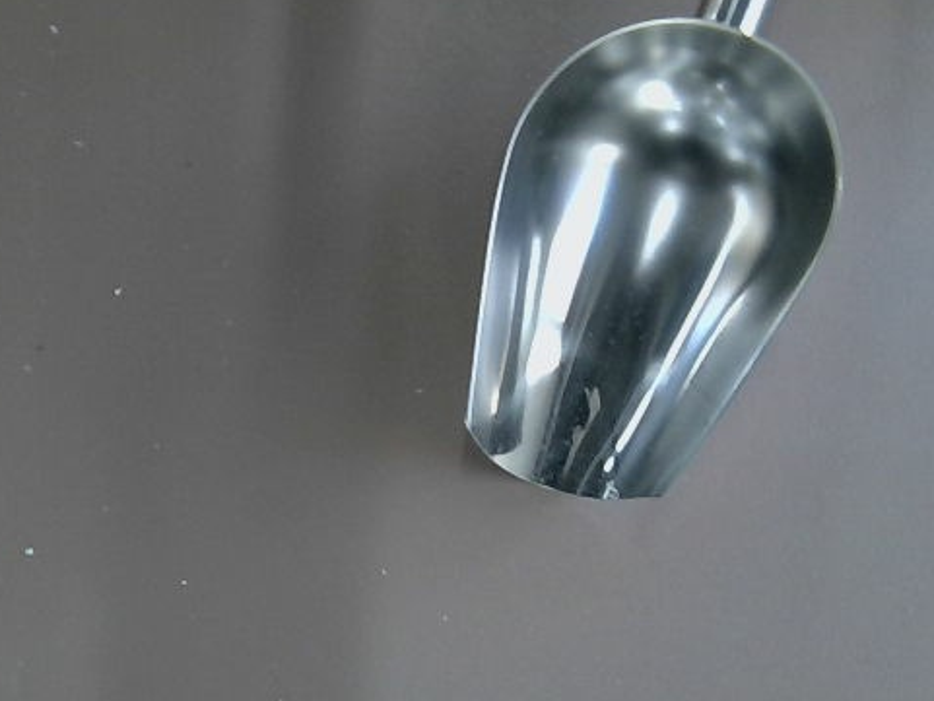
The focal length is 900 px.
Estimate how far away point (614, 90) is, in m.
0.266
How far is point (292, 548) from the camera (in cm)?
31.1
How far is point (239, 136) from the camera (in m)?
0.305
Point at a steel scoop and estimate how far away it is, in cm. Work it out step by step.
Pixel: (667, 195)
Edges: (500, 184), (806, 271)
Size in the image = sqrt((806 - 500)^2 + (271 - 184)^2) = 318 px
Physical size ≈ 9.6 cm
Depth = focal length * physical size / size in the image = 900 * 9.6 / 318 = 27.2 cm
